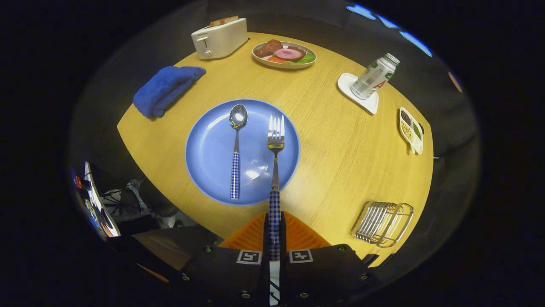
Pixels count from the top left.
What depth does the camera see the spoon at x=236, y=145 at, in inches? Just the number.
9.5
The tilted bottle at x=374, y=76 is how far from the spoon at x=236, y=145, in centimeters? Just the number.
37.0
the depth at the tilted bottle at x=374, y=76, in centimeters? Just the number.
20.7
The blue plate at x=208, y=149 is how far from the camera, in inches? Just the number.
9.4
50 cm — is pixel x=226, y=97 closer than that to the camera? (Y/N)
Y.
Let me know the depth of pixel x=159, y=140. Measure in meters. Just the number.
0.241
